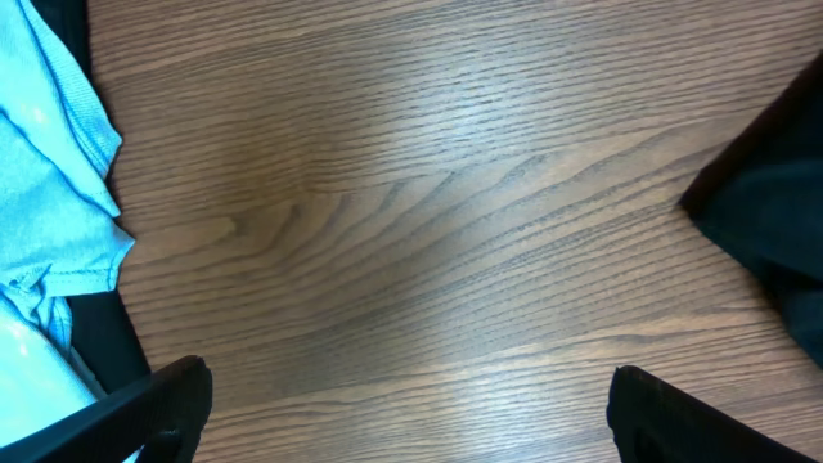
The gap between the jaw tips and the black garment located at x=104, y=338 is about 243 mm.
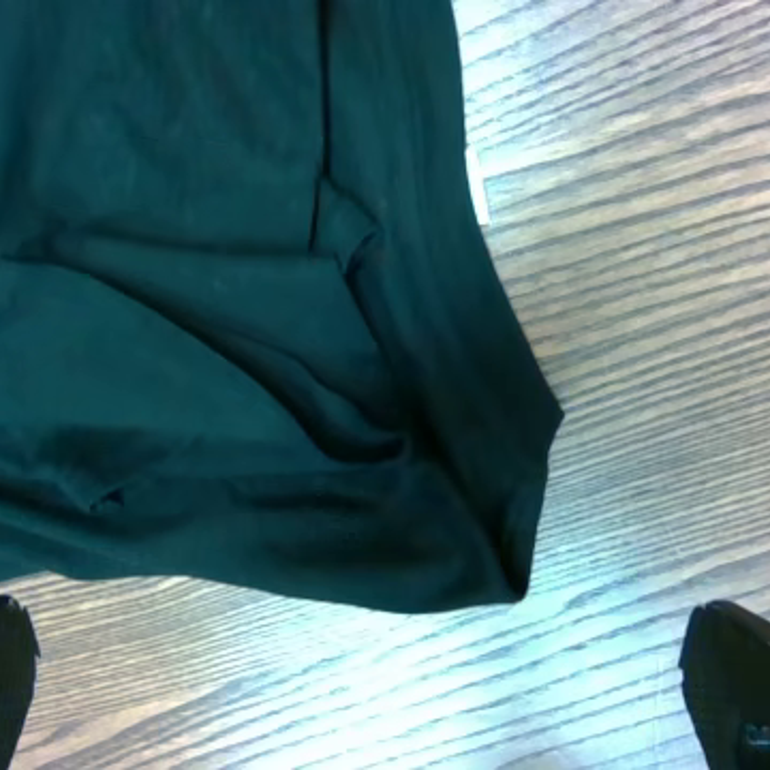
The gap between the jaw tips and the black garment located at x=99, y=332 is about 197 mm.
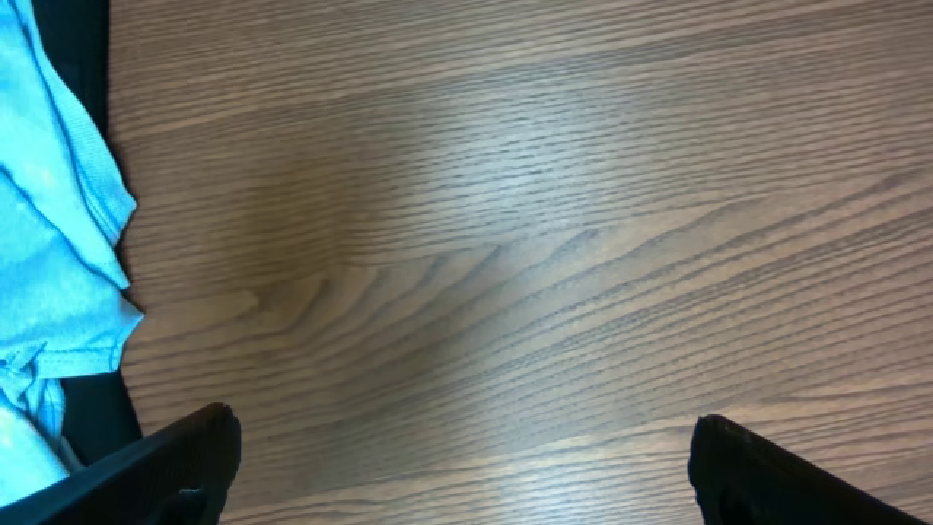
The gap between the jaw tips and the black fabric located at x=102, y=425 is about 251 mm.
